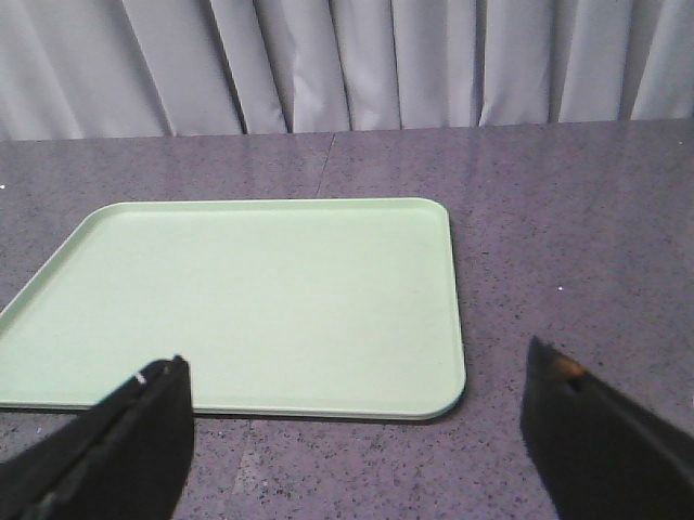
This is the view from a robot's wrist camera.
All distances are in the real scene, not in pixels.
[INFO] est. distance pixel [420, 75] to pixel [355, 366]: 45 cm
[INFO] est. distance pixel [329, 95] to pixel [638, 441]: 69 cm
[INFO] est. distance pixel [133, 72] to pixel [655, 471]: 78 cm
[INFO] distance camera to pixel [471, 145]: 67 cm
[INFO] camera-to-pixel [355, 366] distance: 38 cm
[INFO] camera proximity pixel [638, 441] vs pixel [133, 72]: pixel [638, 441]
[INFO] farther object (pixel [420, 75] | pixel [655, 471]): pixel [420, 75]
